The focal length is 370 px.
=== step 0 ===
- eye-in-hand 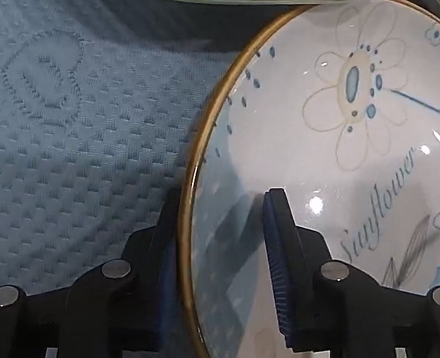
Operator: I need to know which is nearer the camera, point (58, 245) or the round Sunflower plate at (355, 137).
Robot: The nearer one is point (58, 245).
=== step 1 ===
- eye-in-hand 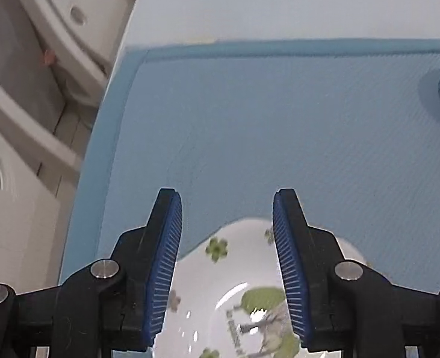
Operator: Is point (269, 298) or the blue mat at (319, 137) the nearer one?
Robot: It's point (269, 298).
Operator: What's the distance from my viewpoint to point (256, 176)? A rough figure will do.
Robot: Roughly 39 cm.
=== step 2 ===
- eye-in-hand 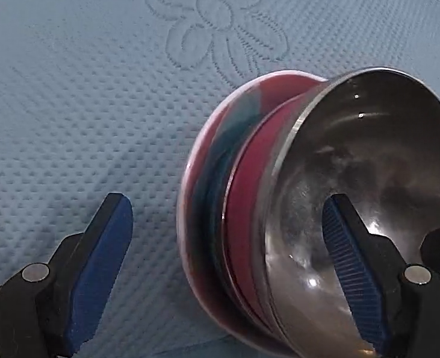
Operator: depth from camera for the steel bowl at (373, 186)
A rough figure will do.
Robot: Depth: 15 cm.
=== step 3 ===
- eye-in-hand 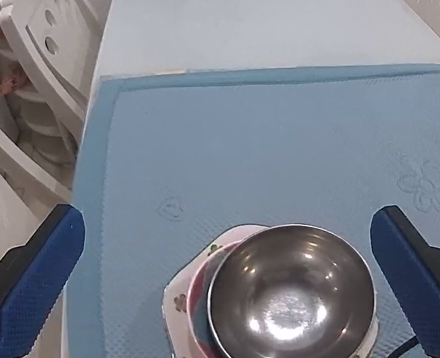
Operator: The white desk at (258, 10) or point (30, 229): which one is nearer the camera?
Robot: The closer one is point (30, 229).
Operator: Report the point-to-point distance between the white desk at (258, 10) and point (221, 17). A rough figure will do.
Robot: 9 cm
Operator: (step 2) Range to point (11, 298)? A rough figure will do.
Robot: Its depth is about 7 cm.
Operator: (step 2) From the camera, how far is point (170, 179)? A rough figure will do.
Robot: The camera is 20 cm from point (170, 179).
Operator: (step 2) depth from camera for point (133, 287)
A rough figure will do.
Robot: It's 19 cm away.
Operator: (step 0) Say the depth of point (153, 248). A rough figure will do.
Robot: It's 9 cm away.
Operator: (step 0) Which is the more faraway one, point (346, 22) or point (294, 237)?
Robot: Point (346, 22), by depth.
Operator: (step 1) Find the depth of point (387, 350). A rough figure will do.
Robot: It's 6 cm away.
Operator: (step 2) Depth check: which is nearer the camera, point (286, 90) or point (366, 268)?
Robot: Point (366, 268) is closer to the camera.
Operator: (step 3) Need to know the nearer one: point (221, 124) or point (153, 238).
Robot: I'd say point (153, 238).
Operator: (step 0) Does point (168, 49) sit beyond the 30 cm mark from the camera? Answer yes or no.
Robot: no
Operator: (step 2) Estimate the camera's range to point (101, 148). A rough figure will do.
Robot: Looks like 19 cm.
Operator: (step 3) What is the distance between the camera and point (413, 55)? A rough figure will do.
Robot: About 67 cm.
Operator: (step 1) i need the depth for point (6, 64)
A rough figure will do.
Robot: It's 101 cm away.
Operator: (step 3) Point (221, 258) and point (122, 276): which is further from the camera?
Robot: The farther one is point (122, 276).
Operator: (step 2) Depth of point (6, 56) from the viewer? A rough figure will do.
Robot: The camera is 17 cm from point (6, 56).
